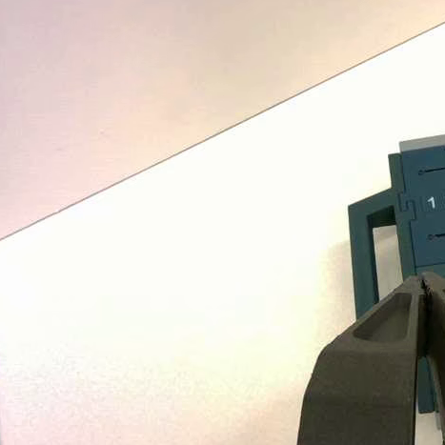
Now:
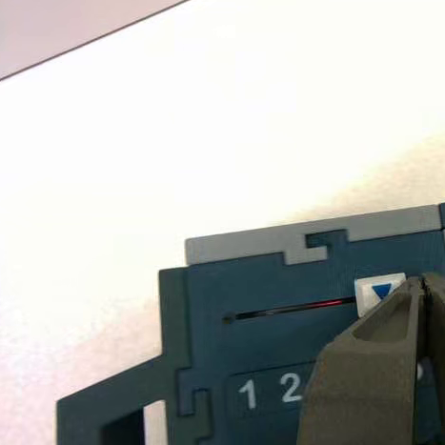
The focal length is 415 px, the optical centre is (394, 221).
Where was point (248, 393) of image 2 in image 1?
[431, 201]
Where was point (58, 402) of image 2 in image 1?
[348, 206]
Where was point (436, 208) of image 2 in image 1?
out of view
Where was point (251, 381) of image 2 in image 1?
[432, 197]
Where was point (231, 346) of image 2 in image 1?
[422, 183]
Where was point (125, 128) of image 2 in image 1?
[337, 123]
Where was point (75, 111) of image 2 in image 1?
[311, 117]
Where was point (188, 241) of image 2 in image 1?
[400, 142]
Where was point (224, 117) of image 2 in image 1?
[390, 115]
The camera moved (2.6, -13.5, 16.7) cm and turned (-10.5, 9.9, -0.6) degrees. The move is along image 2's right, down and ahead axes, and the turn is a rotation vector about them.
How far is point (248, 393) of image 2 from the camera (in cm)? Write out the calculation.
In image 1: (431, 201)
Lens distortion: small
With the camera's turn undone = (431, 201) rotated by (10.5, -9.9, 0.6) degrees = (360, 123)
Disparity in y = 123 − 393 = -270 px
Pixels from centre = 123 − 221 = -98 px
Depth = (focal length × move down − pixels from centre × move ahead) ÷ disparity = (415 × (-13.5) − (-98) × 16.7) ÷ (-270) = (-5602.5 − (-1636.6)) ÷ (-270) = -3965.9 ÷ (-270) = 14.7 cm
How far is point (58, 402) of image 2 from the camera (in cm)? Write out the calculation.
In image 1: (348, 206)
Lens distortion: too large to triangulate
Estimated depth ≈ 14.3 cm
